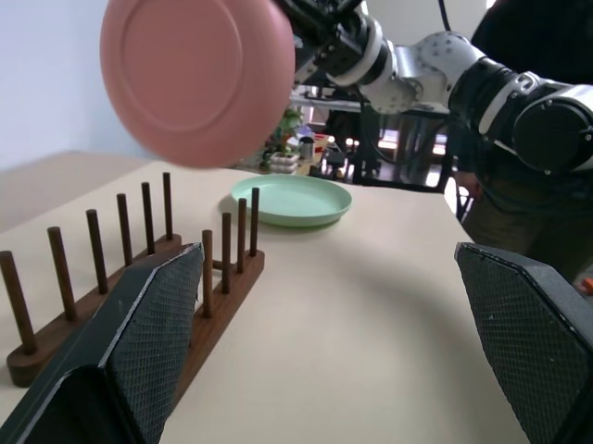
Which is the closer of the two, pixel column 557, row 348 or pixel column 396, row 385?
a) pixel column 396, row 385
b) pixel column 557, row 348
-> b
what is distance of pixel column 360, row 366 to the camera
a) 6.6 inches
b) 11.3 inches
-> b
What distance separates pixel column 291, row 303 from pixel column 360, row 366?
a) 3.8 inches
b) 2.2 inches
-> a
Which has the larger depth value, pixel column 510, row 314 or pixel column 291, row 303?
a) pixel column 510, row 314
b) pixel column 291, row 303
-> b
